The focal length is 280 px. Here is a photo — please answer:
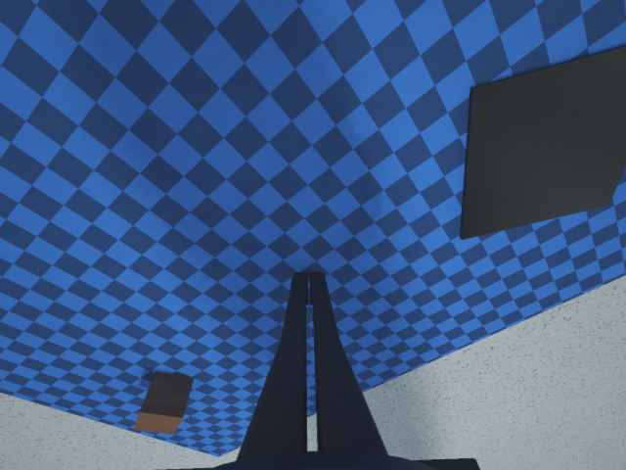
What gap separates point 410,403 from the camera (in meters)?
0.256

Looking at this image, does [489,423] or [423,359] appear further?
[489,423]

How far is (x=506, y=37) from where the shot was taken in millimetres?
98

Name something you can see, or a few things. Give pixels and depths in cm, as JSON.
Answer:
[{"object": "cube", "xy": [164, 403], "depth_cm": 18.4}, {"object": "tile", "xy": [545, 143], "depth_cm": 11.9}]

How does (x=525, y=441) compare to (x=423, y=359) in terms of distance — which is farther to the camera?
(x=525, y=441)

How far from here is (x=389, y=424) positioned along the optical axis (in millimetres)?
279

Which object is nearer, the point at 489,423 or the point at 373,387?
the point at 373,387

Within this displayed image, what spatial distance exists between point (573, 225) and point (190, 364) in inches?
9.68

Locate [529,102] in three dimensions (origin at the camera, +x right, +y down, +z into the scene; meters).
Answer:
(0.084, -0.051, 0.109)

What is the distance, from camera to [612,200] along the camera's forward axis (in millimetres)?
141

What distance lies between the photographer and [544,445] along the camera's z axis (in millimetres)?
346

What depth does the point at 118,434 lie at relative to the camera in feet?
0.819

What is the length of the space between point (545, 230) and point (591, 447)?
0.426 meters

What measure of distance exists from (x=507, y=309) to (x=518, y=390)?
131mm

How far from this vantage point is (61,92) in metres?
0.098

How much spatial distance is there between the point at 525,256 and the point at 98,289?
0.235 metres

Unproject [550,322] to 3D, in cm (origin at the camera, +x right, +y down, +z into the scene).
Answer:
(16.8, 6.2, 19.9)

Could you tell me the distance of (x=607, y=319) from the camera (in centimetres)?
20.2
